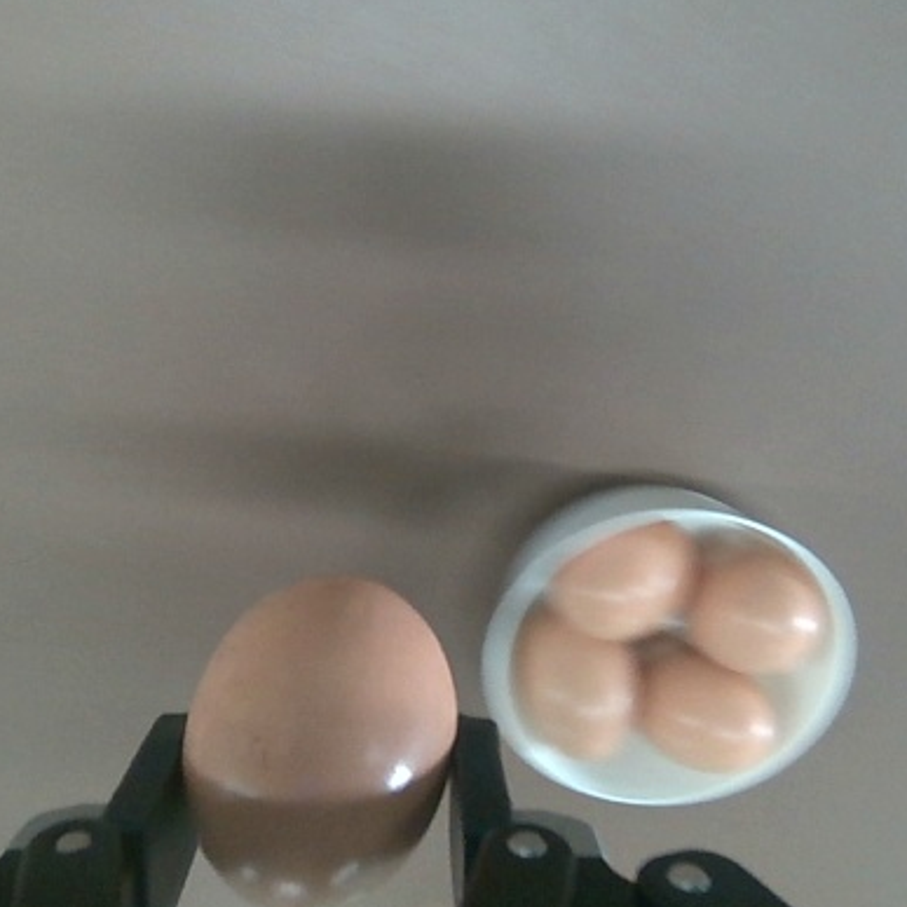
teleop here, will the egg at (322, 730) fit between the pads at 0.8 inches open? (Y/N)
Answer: N
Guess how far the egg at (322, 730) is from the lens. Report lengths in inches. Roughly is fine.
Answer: Approx. 5 inches
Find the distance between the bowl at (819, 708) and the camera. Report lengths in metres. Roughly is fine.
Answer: Approx. 0.31 metres
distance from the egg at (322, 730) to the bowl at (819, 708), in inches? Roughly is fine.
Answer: Approx. 9 inches
